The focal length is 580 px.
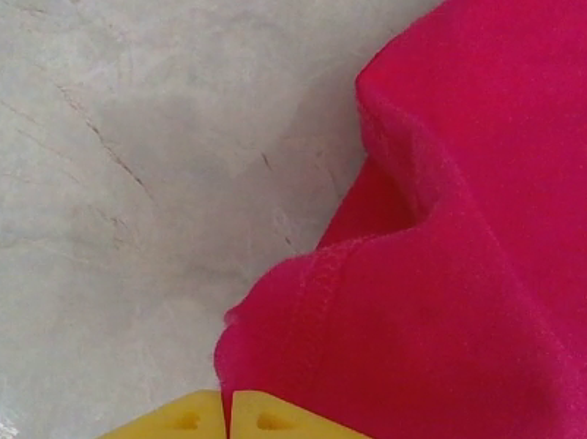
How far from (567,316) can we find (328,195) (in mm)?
79

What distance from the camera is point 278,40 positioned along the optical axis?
180 mm

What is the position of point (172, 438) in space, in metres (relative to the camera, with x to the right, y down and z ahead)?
(-0.016, 0.028, 0.073)

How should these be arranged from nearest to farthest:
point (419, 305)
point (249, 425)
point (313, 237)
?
point (249, 425)
point (419, 305)
point (313, 237)

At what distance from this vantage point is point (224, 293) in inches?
7.40

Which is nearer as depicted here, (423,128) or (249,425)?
(249,425)

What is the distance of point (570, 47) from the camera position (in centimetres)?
18.2

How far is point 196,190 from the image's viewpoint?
0.593ft

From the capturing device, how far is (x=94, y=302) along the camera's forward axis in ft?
0.58

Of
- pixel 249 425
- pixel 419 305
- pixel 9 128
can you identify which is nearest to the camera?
pixel 249 425

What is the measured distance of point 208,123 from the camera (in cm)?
17.9

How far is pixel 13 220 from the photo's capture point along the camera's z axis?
168 mm

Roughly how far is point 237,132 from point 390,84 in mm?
49

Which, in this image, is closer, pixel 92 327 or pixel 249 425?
pixel 249 425

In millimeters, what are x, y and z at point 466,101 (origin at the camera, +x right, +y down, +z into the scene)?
(51, -35, 178)

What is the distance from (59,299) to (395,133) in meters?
0.12

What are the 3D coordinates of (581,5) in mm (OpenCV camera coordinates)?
(87, -65, 183)

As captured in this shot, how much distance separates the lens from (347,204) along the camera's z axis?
0.19 m

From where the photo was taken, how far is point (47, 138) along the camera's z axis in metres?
0.17

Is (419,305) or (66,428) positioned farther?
(66,428)

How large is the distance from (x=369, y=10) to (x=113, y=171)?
0.10 m

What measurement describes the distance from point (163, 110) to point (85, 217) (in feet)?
0.14
